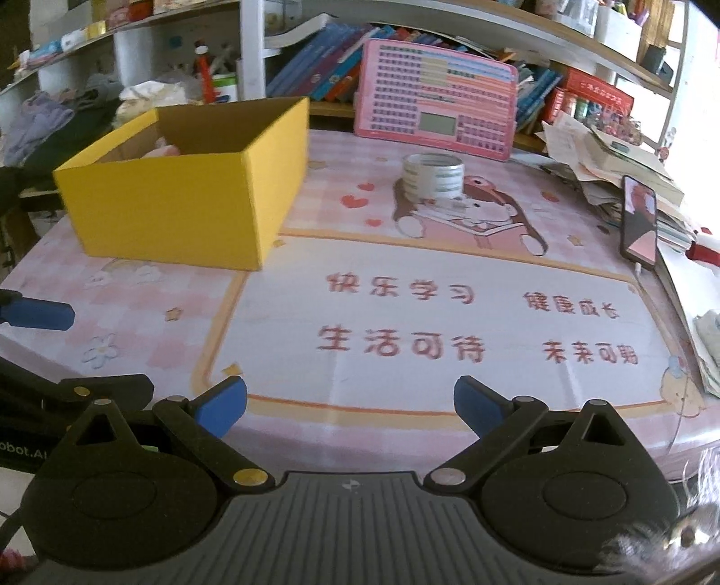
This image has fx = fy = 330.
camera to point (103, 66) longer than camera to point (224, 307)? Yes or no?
Yes.
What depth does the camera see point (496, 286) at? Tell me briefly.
Approximately 32.2 cm.
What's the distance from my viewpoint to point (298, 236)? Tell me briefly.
Approximately 35.9 cm.
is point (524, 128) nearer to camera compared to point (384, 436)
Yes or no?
No.
